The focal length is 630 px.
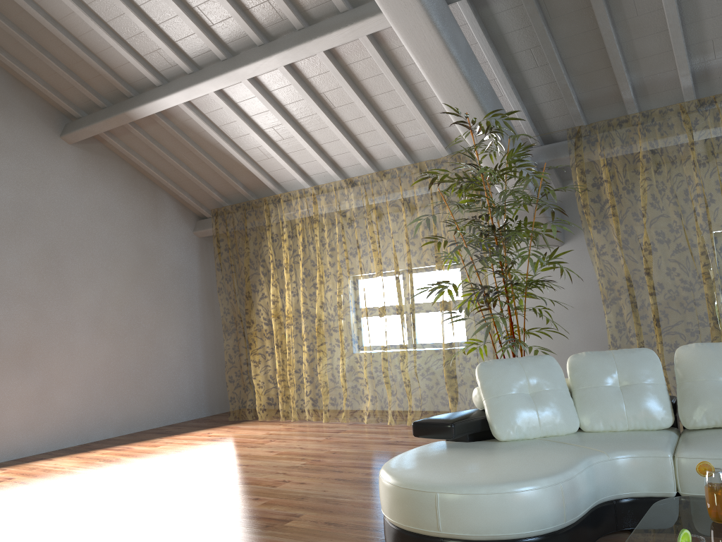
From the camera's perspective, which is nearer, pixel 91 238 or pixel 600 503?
pixel 600 503

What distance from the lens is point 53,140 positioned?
6608 mm

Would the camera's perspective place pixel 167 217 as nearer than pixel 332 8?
No

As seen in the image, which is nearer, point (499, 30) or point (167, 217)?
point (499, 30)

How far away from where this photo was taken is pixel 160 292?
7569mm

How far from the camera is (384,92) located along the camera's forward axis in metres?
5.60

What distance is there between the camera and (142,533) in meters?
3.37

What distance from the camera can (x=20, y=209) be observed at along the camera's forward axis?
6.23 m

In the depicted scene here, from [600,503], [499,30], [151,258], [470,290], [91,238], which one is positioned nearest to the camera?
[600,503]

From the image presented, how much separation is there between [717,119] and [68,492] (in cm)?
1025

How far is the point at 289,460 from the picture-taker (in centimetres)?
494

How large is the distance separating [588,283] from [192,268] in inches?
189

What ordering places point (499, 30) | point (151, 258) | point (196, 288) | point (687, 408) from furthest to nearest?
point (196, 288), point (151, 258), point (499, 30), point (687, 408)

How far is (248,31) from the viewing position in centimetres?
516

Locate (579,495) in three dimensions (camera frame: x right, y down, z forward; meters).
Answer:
(0.90, 0.92, 2.56)

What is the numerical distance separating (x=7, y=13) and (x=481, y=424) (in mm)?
5386

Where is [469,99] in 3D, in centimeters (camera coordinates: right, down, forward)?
(82, -128, 469)

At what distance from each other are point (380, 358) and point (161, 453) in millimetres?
9579

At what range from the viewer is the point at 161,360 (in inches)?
294

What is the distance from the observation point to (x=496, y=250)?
4.32m

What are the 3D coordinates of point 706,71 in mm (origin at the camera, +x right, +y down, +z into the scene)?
(2652, -1527, 4795)

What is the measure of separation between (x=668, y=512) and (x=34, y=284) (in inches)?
237

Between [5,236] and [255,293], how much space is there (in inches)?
446
